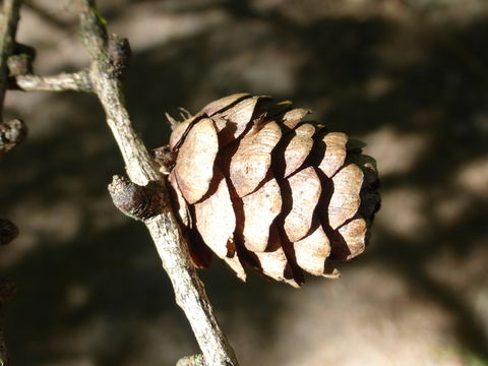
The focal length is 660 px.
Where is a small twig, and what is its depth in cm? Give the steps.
Position in the image: (55, 82)
Edge pixels: (13, 85), (90, 81)
Apparent size = sqrt((90 - 13)^2 + (85 - 81)^2) = 77 px
True size ≈ 1.0 cm
Depth = focal length * true size / apparent size = 660 * 1.0 / 77 = 8.6 cm
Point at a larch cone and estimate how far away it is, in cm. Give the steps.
Position in the image: (270, 189)
Edge pixels: (165, 146), (368, 232)
Apparent size = sqrt((368 - 165)^2 + (232 - 146)^2) = 220 px
True size ≈ 2.7 cm
Depth = focal length * true size / apparent size = 660 * 2.7 / 220 = 8.1 cm
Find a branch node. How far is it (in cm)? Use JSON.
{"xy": [135, 198], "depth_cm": 7.4}
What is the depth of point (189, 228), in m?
0.08
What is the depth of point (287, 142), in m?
0.08
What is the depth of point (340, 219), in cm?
8.2
